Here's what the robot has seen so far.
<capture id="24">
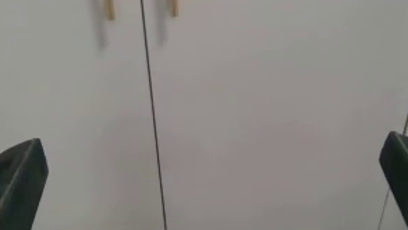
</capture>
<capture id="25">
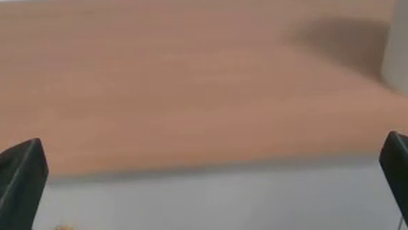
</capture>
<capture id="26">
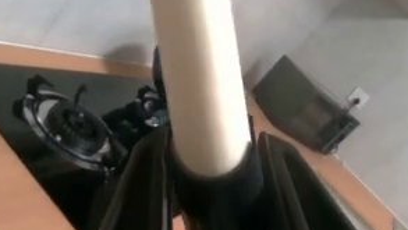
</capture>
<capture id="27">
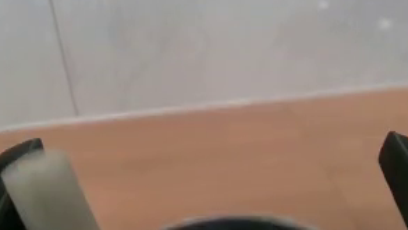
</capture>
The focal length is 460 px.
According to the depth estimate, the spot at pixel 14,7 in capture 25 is 86 cm from the camera.
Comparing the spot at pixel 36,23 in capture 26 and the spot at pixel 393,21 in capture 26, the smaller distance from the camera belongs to the spot at pixel 36,23 in capture 26.
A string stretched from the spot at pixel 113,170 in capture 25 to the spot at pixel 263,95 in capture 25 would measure 19 cm.
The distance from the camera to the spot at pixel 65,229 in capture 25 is 44 cm.
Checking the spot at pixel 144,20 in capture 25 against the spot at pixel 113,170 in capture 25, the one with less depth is the spot at pixel 113,170 in capture 25.
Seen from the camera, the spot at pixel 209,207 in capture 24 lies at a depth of 81 cm.
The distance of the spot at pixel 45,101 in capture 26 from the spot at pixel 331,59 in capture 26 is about 118 cm.
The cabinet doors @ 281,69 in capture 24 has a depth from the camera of 69 cm.
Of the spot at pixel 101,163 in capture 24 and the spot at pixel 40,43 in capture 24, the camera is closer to the spot at pixel 40,43 in capture 24.
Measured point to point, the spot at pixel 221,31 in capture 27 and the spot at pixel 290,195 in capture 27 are 27 cm apart.
